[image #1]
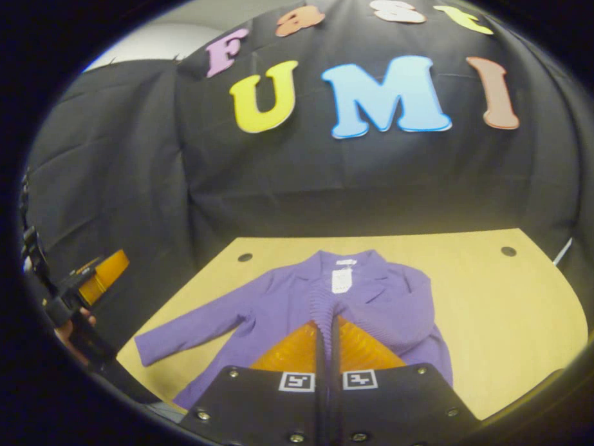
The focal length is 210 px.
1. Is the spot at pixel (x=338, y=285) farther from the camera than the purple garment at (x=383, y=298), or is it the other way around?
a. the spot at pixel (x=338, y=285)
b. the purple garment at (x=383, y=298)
a
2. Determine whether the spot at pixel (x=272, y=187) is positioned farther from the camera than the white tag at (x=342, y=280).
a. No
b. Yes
b
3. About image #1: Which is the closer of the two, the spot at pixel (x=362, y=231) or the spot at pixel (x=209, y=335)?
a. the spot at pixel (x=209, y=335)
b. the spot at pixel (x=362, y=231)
a
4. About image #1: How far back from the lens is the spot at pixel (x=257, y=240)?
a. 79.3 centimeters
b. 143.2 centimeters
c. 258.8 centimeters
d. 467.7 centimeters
a
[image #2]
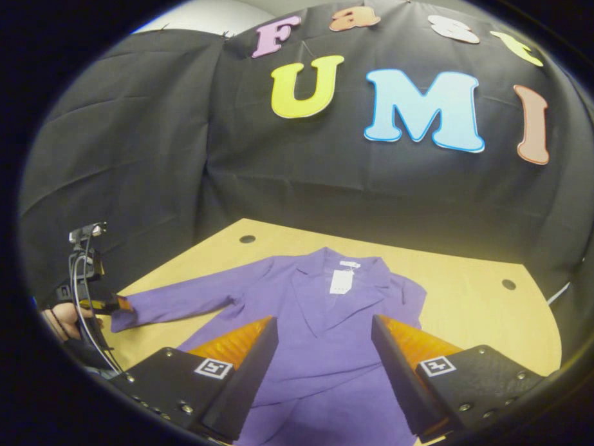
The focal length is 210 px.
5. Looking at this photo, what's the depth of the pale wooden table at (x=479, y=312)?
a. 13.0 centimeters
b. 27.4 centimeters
b
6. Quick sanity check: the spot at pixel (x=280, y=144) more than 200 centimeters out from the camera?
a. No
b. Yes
a
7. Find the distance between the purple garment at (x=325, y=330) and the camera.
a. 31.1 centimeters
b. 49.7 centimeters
a
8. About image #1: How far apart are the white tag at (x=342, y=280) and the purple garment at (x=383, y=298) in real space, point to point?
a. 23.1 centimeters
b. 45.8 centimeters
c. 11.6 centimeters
c
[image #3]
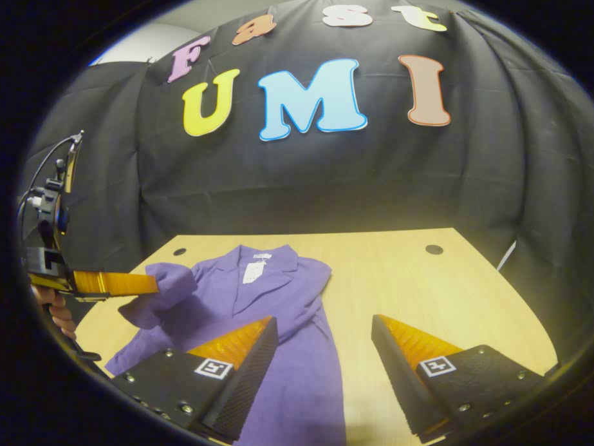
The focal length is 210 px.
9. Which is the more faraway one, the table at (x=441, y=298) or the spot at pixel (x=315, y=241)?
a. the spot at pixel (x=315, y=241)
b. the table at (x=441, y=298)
a
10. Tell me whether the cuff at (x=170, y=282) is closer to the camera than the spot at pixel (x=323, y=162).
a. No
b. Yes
b
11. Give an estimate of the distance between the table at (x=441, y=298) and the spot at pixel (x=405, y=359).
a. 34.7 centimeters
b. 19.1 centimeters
a
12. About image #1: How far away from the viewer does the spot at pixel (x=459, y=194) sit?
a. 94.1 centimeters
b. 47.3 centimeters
b
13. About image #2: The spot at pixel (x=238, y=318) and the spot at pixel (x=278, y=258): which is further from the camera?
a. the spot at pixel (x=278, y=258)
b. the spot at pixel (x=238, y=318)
a
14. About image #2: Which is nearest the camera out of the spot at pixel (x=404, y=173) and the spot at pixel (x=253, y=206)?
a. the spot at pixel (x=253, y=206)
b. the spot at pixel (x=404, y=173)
b
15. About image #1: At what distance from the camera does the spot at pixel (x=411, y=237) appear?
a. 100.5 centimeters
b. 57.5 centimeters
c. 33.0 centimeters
b
